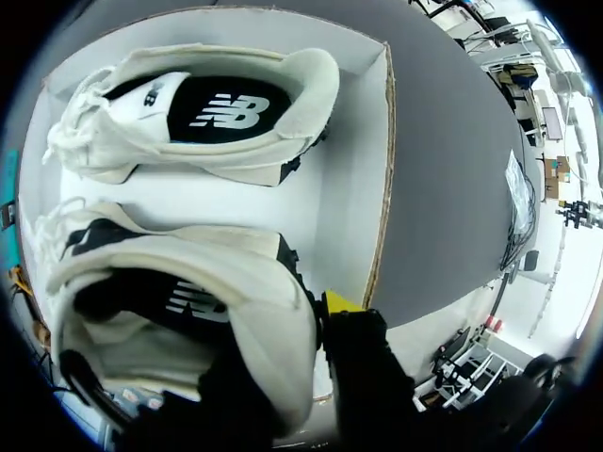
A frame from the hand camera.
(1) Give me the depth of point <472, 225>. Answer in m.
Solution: 0.303 m
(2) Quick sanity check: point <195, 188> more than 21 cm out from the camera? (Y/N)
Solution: N
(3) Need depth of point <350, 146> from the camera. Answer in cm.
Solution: 14.2 cm
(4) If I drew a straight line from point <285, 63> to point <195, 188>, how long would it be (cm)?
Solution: 13.4 cm
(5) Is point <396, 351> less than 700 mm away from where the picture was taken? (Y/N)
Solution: N
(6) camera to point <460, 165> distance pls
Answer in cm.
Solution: 26.8 cm
